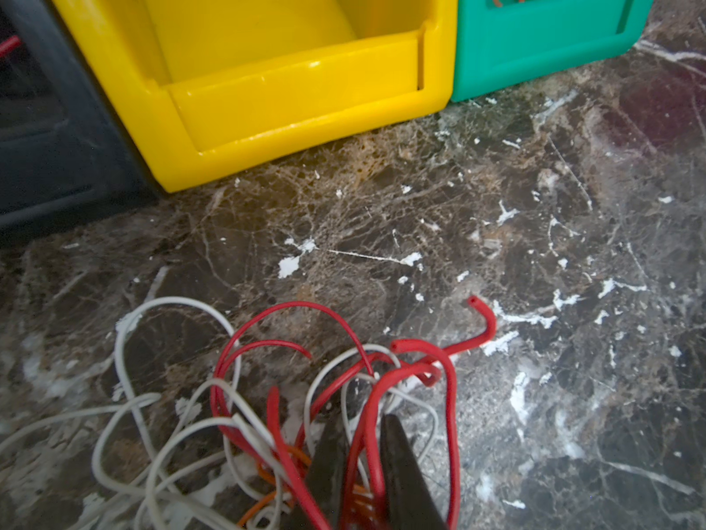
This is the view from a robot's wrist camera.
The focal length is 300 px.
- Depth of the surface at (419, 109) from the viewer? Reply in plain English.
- The camera depth at the surface at (419, 109) is 0.124 m.
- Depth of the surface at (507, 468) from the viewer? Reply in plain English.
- The distance from the camera to the surface at (507, 468) is 0.121 m.
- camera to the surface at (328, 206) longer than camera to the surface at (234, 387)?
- Yep
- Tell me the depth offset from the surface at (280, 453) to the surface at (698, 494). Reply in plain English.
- The camera's distance to the surface at (698, 494) is greater than its distance to the surface at (280, 453) by 0.039 m.
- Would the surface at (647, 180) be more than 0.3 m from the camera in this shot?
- Nope
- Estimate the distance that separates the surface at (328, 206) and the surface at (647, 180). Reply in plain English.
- The surface at (647, 180) lies at a distance from the surface at (328, 206) of about 0.189 m.
